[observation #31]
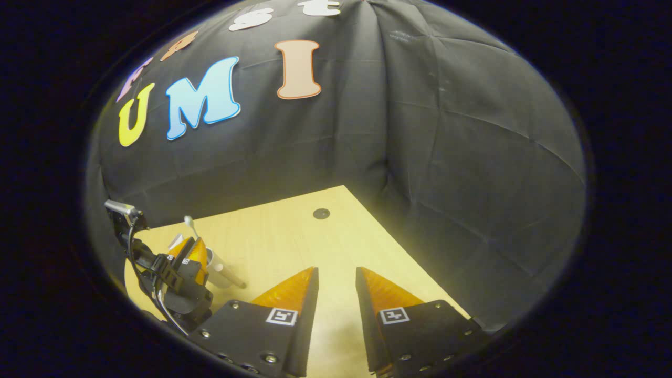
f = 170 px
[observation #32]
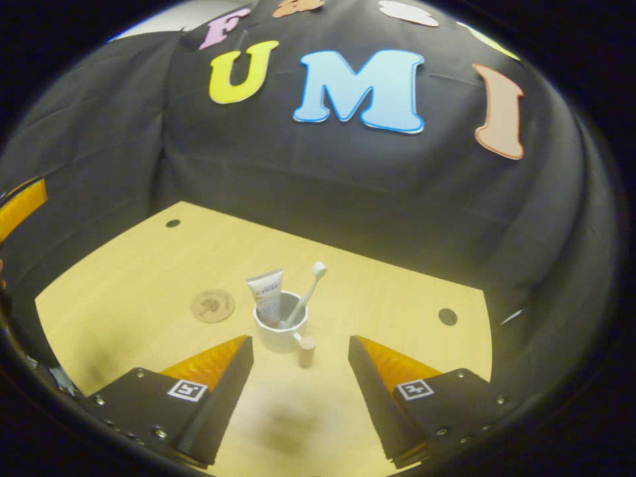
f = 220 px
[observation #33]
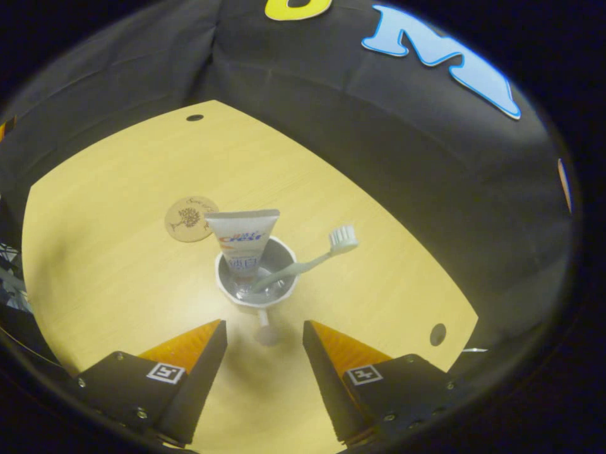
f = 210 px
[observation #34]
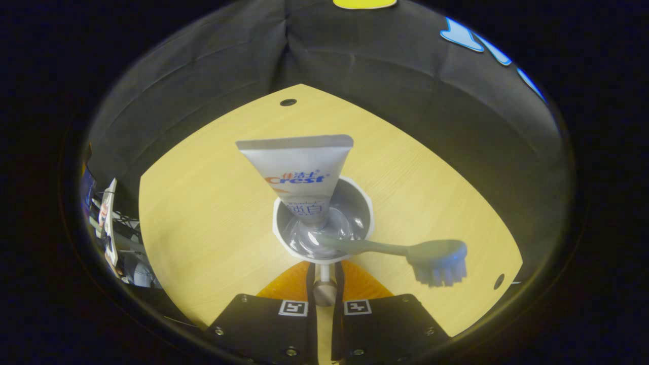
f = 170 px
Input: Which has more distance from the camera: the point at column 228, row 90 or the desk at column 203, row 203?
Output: the point at column 228, row 90
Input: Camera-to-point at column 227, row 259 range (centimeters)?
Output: 19.0 cm
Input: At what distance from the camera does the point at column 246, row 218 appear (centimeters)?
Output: 23.0 cm
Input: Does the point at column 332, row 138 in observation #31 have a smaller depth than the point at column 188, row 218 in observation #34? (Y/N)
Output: N
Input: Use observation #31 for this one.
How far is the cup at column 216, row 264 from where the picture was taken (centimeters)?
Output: 25.2 cm
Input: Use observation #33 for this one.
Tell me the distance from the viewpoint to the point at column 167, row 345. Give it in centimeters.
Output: 7.7 cm
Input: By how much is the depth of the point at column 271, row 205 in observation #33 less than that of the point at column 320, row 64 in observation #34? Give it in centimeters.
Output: 10.2 cm
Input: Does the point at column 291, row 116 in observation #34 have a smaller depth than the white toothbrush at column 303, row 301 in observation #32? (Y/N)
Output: N
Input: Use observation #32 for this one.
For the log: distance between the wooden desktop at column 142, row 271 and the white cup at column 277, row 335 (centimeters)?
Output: 40.7 cm
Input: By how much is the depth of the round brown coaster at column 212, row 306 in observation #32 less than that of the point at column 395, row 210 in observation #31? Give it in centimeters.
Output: 32.4 cm
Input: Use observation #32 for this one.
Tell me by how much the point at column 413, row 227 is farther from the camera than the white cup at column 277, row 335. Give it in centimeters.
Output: 28.6 cm
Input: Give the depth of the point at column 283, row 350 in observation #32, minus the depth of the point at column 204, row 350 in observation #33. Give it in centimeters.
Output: 20.7 cm
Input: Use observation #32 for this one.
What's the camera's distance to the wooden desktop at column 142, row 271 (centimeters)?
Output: 38.9 cm
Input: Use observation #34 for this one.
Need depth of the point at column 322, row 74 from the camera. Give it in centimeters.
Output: 50.3 cm
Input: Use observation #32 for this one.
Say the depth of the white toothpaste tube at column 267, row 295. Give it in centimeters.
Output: 25.2 cm
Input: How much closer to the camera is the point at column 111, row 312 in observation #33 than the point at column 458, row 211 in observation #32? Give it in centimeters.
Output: 30.8 cm
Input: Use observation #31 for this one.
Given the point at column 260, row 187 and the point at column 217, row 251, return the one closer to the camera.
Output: the point at column 217, row 251
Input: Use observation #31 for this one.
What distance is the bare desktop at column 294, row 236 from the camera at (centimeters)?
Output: 46.3 cm
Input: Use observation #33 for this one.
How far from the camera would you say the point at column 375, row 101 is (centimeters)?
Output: 35.2 cm
